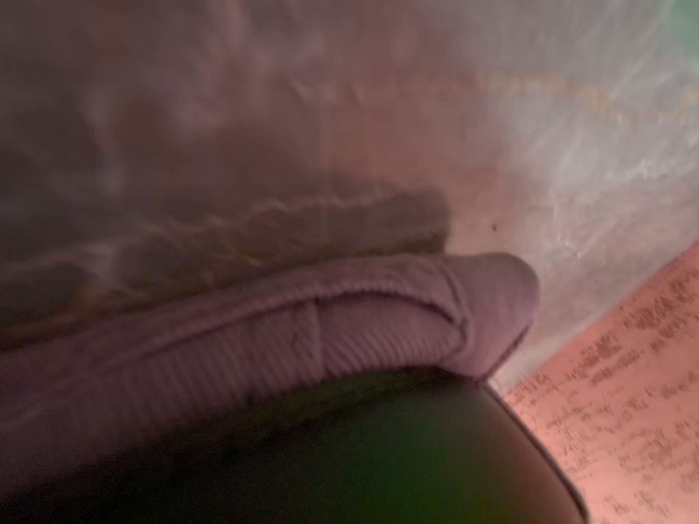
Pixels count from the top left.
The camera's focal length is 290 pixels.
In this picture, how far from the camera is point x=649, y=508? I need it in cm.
around 42.9 cm
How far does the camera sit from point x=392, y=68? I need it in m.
around 0.045 m
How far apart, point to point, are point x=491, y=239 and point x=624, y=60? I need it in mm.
around 49 mm
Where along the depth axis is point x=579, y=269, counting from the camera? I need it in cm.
around 18.9 cm
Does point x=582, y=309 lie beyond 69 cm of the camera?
no
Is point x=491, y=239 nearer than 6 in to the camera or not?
yes
